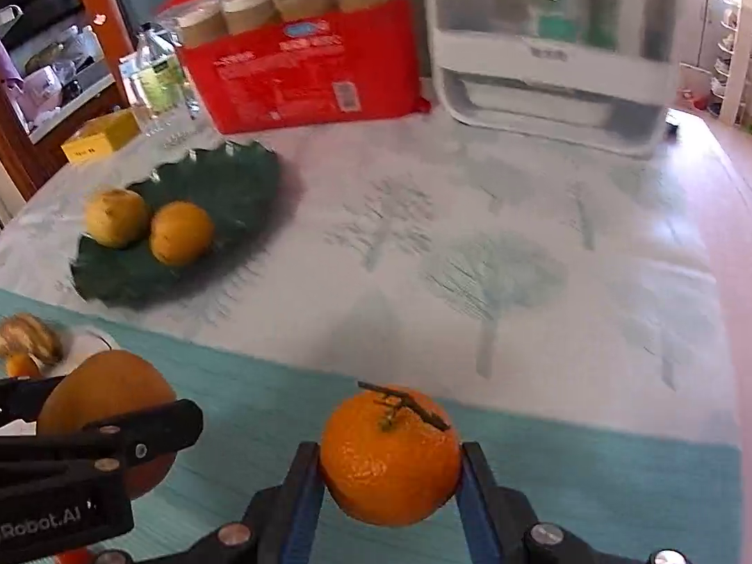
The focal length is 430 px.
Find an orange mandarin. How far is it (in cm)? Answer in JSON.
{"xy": [392, 453], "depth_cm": 10.1}
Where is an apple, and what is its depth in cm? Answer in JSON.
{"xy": [107, 392], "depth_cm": 12.7}
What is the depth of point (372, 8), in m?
0.333
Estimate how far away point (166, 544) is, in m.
0.201
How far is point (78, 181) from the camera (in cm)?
55.1
